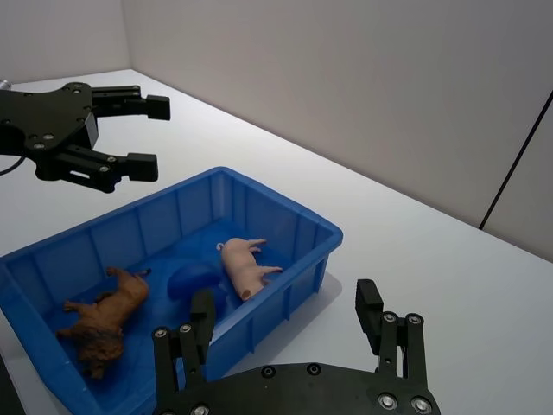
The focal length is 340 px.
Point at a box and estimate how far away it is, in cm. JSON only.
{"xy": [294, 220], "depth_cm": 35.2}
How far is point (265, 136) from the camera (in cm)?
65.4
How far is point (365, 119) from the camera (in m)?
0.530
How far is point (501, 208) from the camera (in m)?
0.439
